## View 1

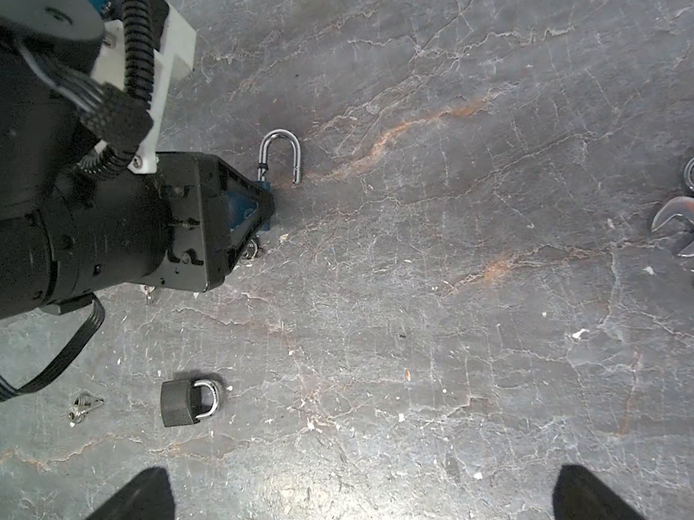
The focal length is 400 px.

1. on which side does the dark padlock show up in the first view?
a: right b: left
b
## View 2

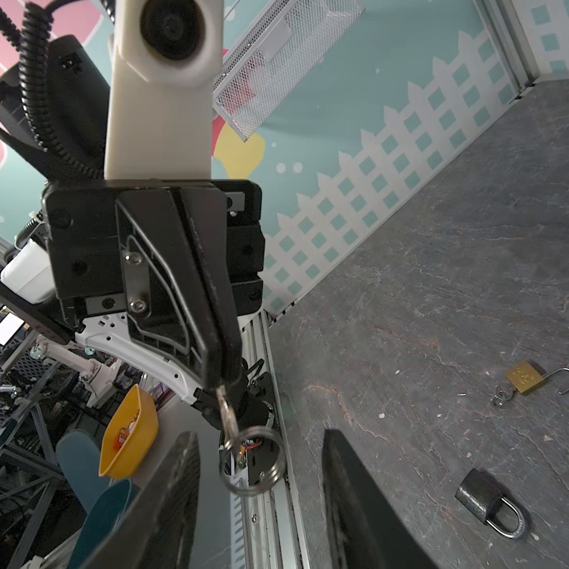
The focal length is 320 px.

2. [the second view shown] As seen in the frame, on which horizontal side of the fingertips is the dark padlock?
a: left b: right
b
